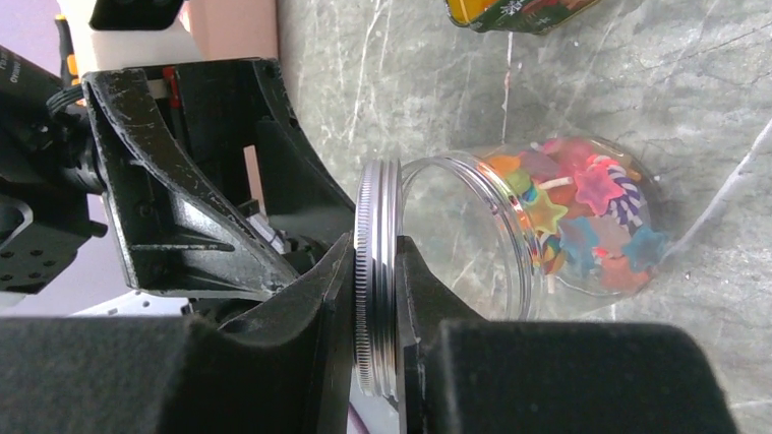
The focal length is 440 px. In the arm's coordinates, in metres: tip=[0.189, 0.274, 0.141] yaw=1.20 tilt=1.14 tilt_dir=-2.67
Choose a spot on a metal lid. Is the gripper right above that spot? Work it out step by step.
Metal lid: at (378, 197)
Where the gripper would land: (546, 208)
Gap right in the picture: about 0.004 m
Gap up in the picture: about 0.017 m
Picture right, in the arm's axes = (cos(yaw), sin(yaw)) = (cos(1.20), sin(1.20)) = (0.362, 0.932)
Picture up, in the arm's axes = (-sin(yaw), cos(yaw)) = (-0.932, 0.362)
Move = gap right * picture right + gap up * picture up = 0.004 * (0.362, 0.932) + 0.017 * (-0.932, 0.362) = (-0.014, 0.010) m
New position = tip + move = (0.189, 0.274) + (-0.014, 0.010) = (0.175, 0.284) m
Distance to move = sqrt((-0.014)^2 + 0.010^2) = 0.017 m
Lined up (within 0.02 m)? 0.017 < 0.02, so yes
